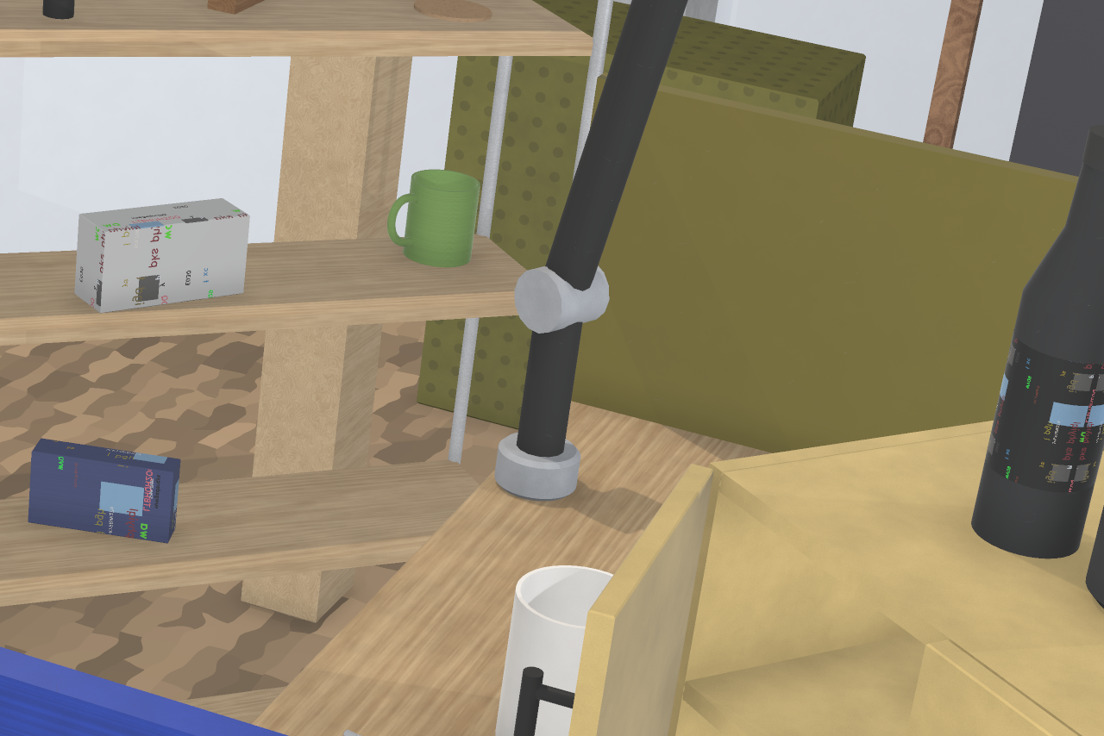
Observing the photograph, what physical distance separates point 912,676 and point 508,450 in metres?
0.571

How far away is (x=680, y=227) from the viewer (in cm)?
201.5

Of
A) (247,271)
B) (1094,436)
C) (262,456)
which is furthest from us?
(262,456)

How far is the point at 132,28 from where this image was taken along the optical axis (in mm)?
2394

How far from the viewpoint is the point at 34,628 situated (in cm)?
311.4

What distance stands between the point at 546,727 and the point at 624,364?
2.002 ft

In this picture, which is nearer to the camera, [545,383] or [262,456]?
[545,383]

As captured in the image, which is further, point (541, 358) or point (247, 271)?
point (247, 271)

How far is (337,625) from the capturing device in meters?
3.230

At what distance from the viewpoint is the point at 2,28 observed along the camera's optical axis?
2331 millimetres

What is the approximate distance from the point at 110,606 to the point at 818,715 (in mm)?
2002

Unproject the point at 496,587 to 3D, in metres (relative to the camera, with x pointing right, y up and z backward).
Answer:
(-0.042, -0.165, -1.757)

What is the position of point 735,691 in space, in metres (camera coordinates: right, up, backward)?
(0.107, -0.188, -1.360)

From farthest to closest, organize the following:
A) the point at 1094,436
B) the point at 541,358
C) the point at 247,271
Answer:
the point at 247,271 > the point at 541,358 > the point at 1094,436

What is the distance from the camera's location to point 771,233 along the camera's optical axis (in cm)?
198.9

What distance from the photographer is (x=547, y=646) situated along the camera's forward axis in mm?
1496

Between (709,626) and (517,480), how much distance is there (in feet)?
1.827

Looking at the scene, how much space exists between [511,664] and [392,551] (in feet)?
4.051

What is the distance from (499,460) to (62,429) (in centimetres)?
192.3

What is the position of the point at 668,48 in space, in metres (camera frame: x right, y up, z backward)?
(0.087, 0.238, -1.745)

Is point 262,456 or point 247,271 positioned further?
point 262,456

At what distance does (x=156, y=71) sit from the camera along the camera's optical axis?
407.8cm

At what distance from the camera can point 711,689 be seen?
135.9 centimetres
